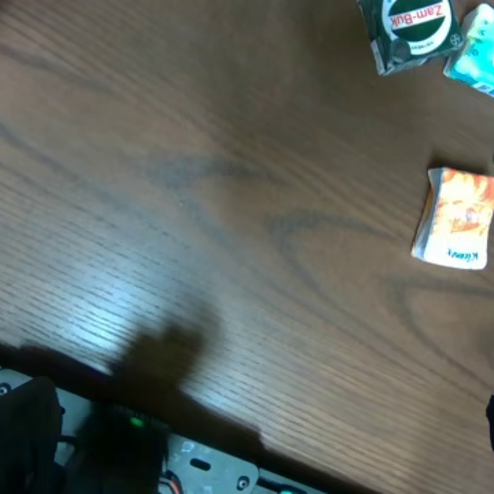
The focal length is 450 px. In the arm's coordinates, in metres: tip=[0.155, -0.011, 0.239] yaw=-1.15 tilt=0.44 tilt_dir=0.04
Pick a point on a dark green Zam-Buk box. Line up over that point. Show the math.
Dark green Zam-Buk box: pixel (412, 26)
Going straight down, the gripper lands at: (213, 274)
Offset right in the picture: about 0.144 m
Offset up in the picture: about 0.187 m
Picture right, in the arm's axes = (cos(yaw), sin(yaw)) = (cos(-1.15), sin(-1.15)) = (0.408, -0.913)
Picture up, in the arm's axes = (-sin(yaw), cos(yaw)) = (0.913, 0.408)
Move = offset right * picture right + offset up * picture up = 0.144 * (0.408, -0.913) + 0.187 * (0.913, 0.408) = (0.229, -0.055) m
New position = tip + move = (0.155, -0.011) + (0.229, -0.055) = (0.384, -0.066) m
Length of the move = sqrt(0.229^2 + (-0.055)^2) = 0.236 m
Lined up already (within 0.02 m)? 0.236 >= 0.02, so no
